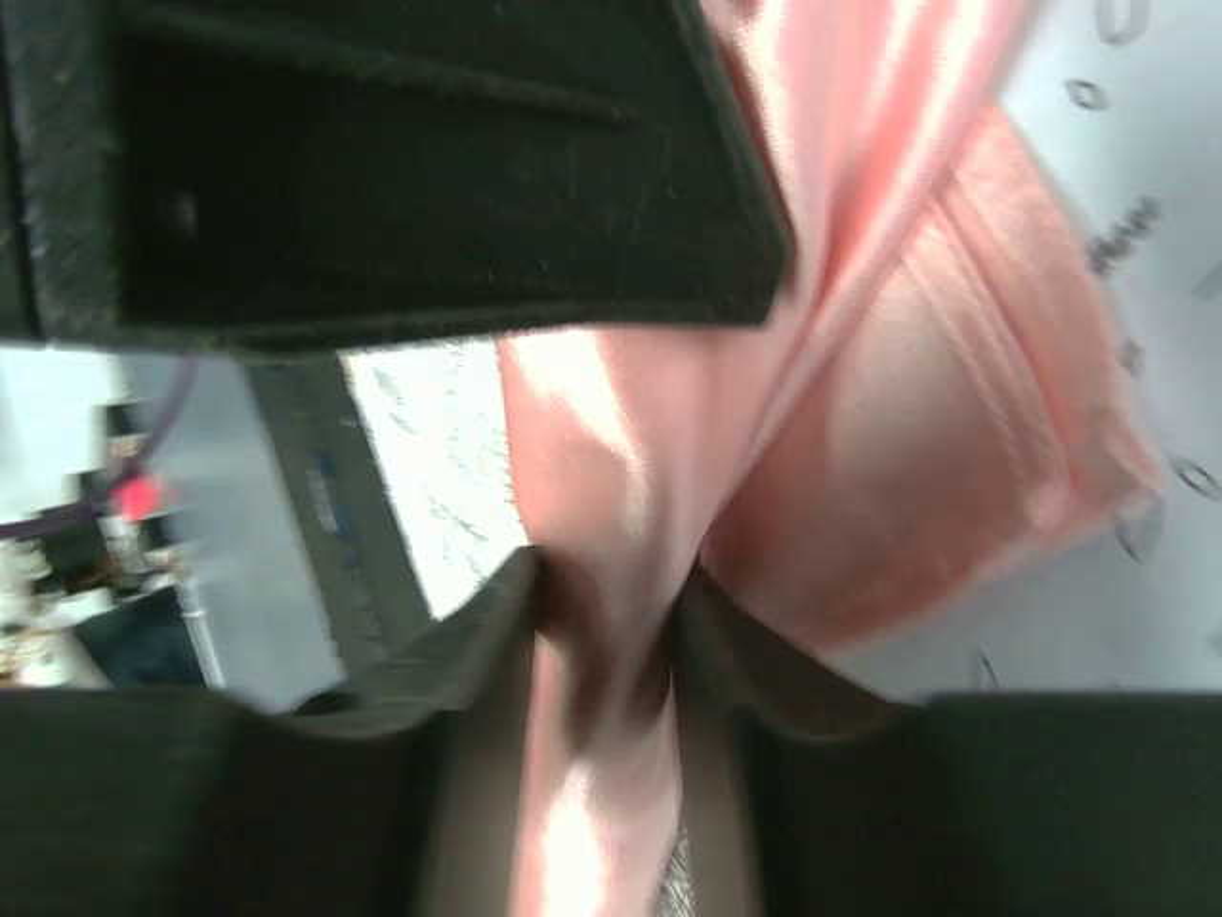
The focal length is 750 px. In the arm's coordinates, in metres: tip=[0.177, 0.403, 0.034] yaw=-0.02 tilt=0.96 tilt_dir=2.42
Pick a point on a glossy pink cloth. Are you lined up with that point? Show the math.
Glossy pink cloth: at (919, 428)
Spot straight below the gripper: (663, 540)
Offset right in the picture ≈ 0.054 m
Offset up in the picture ≈ 0.036 m
Picture right, in the arm's axes = (cos(yaw), sin(yaw)) = (cos(-0.02), sin(-0.02)) = (1.000, -0.020)
Picture up, in the arm's axes = (-sin(yaw), cos(yaw)) = (0.020, 1.000)
Move = offset right × picture right + offset up × picture up = 0.054 × (1.000, -0.020) + 0.036 × (0.020, 1.000) = (0.055, 0.035) m
Target = tip + move = (0.177, 0.403) + (0.055, 0.035) = (0.232, 0.438) m
Distance to move = √(0.055² + 0.035²) = 0.065 m
Lined up (within 0.02 m)? 0.065 ≥ 0.02, so no
